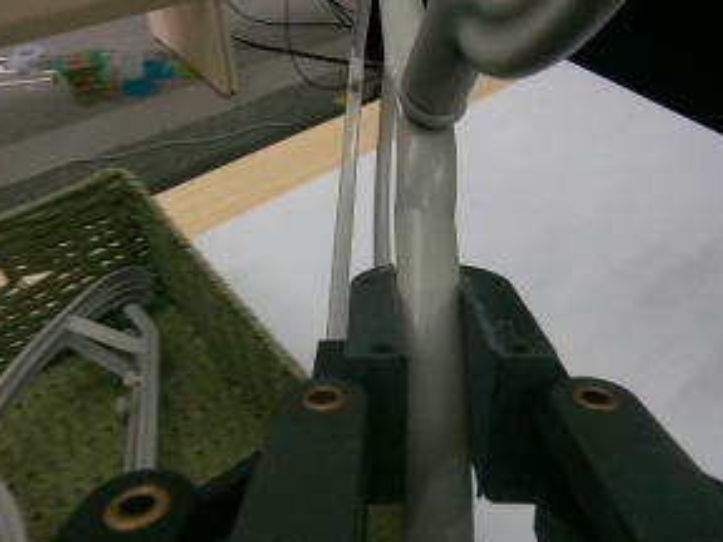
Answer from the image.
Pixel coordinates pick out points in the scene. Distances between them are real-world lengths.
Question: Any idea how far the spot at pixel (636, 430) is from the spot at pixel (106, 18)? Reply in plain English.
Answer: Between the spot at pixel (636, 430) and the spot at pixel (106, 18), the distance is 1819 mm.

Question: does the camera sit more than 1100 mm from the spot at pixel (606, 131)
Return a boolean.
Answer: False

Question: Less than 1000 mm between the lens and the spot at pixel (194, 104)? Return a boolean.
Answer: False

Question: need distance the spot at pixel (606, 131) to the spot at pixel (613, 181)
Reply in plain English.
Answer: Measured in 3D, the distance from the spot at pixel (606, 131) to the spot at pixel (613, 181) is 92 mm.

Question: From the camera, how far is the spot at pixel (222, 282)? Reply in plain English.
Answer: The spot at pixel (222, 282) lies at roughly 299 mm from the camera.

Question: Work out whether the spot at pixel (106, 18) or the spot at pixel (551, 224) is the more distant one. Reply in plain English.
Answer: Of the spot at pixel (106, 18) and the spot at pixel (551, 224), the camera is farther from the spot at pixel (106, 18).

